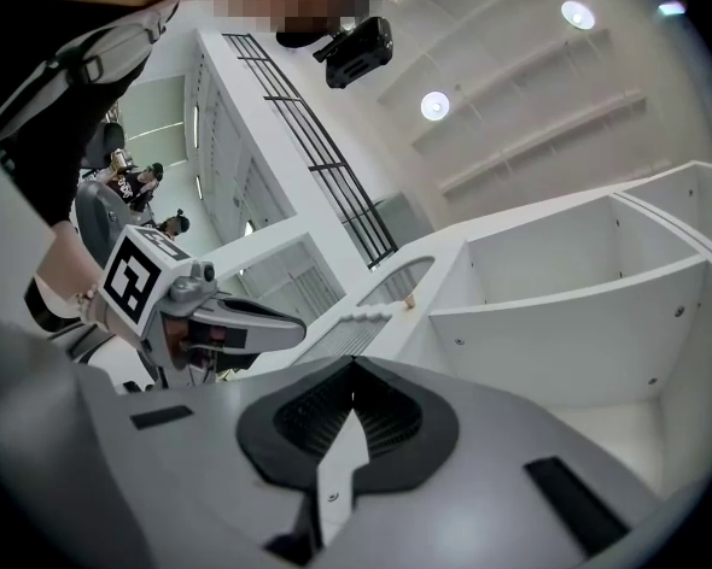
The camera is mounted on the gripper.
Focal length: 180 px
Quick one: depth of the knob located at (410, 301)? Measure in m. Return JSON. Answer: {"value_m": 0.30}
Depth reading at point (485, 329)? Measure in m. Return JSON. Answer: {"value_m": 0.22}
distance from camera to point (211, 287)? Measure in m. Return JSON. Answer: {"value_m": 0.17}
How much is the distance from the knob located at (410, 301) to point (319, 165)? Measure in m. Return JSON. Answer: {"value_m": 2.53}
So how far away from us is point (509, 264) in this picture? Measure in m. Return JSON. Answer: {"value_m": 0.40}
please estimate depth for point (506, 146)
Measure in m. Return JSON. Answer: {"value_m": 2.47}
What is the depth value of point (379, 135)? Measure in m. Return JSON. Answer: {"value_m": 3.16}
